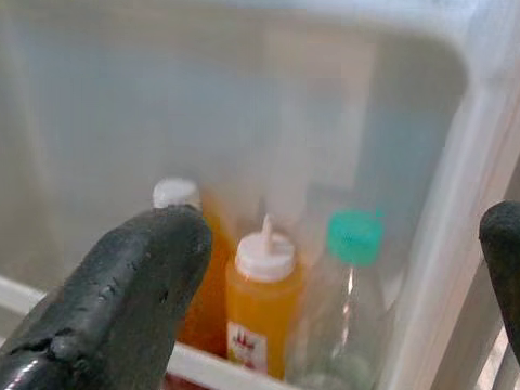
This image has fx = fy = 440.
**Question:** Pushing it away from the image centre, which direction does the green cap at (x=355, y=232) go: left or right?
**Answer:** right

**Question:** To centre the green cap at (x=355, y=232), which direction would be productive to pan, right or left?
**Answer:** right

